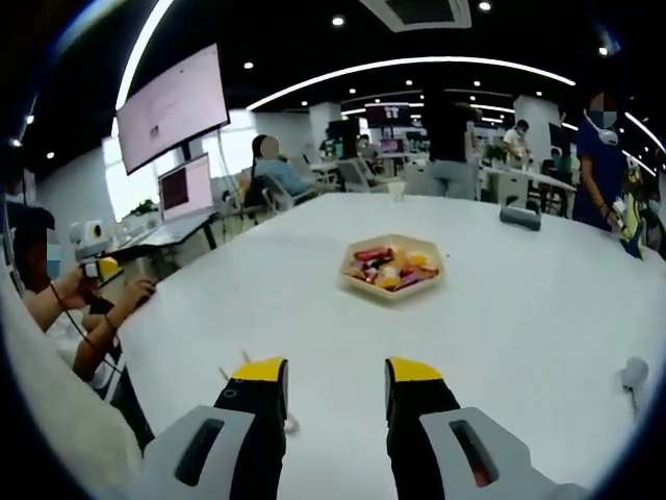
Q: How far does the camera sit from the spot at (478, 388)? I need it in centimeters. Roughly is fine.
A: 19 centimeters
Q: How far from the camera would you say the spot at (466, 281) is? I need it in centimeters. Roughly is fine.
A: 37 centimeters
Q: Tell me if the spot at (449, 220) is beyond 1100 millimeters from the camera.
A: No
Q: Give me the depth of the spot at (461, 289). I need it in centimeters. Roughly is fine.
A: 36 centimeters
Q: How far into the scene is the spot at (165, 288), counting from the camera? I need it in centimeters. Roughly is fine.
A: 50 centimeters
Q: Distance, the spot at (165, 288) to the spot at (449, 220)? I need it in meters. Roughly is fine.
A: 0.91 meters
